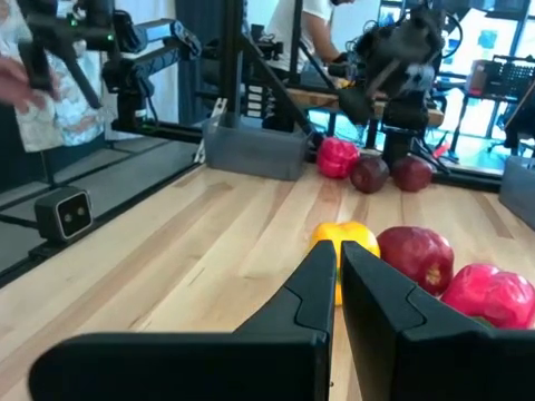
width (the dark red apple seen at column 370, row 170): 6.8 cm
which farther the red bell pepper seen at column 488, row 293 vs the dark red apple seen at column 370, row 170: the dark red apple
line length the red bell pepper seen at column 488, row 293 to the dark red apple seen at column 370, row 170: 37.8 cm
